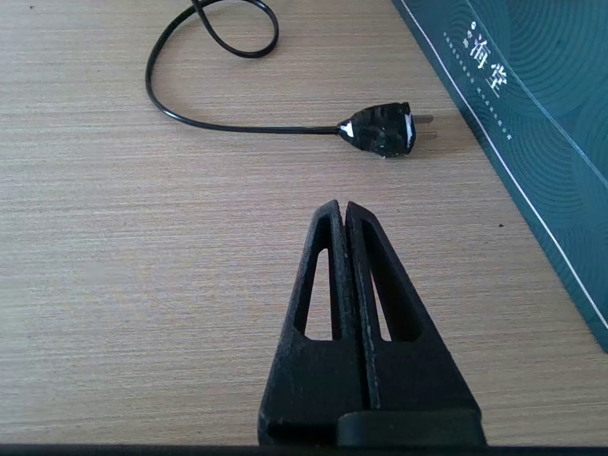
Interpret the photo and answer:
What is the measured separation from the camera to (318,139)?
0.274 metres

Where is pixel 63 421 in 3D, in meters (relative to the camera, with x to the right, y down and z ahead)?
(-0.116, 0.093, 0.195)

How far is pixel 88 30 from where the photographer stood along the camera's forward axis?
30.3 cm

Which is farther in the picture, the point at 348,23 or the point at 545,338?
the point at 348,23

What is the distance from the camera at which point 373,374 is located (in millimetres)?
72

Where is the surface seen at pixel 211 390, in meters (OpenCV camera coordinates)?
(-0.047, 0.081, 0.204)

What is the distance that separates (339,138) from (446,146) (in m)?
0.074

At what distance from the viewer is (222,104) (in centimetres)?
28.0

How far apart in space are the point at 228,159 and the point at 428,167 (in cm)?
13.1

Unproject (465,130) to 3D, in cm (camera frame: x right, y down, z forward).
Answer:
(11.4, -6.9, 28.7)

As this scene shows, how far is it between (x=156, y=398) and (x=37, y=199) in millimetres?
140

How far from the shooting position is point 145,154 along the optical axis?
260mm

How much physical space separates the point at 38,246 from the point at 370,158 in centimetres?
20.6

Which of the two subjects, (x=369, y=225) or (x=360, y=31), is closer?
(x=369, y=225)

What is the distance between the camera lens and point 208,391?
8.04 inches

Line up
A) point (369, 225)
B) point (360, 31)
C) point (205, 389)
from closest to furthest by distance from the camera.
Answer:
1. point (369, 225)
2. point (205, 389)
3. point (360, 31)

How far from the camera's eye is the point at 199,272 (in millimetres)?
231

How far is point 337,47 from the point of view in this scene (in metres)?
0.307

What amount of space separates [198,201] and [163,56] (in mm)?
123

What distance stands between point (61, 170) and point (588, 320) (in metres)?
0.329

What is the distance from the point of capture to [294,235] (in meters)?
0.243

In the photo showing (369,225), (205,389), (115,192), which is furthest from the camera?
(115,192)
